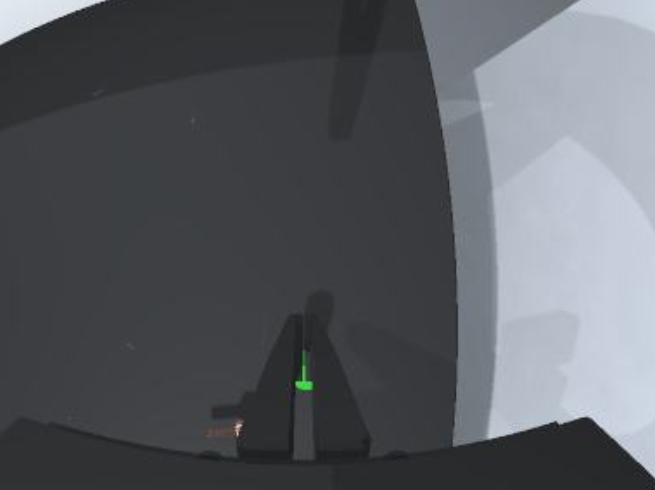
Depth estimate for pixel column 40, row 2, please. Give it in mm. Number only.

137

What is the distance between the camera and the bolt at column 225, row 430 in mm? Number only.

206

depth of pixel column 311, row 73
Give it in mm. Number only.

187

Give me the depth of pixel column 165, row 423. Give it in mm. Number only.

211

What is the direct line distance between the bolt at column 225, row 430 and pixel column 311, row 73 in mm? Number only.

226

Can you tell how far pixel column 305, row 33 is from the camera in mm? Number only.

183

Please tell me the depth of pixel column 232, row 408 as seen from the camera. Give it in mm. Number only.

212

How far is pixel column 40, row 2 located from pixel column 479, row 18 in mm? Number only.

1286

